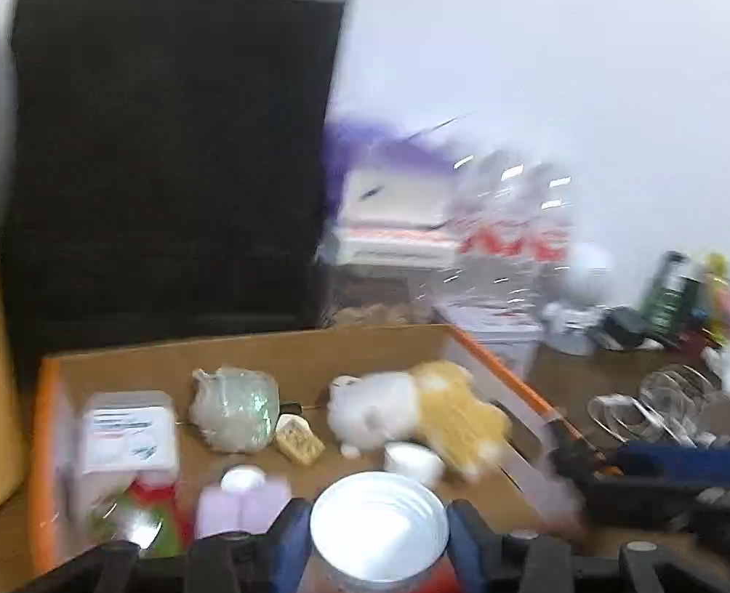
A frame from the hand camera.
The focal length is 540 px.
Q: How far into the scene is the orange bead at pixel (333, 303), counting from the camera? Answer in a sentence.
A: I'd need a view that shows the orange bead, and this one doesn't.
Q: Find a white carton. Give the pixel, then the depth in mm.
A: (131, 447), 293 millimetres
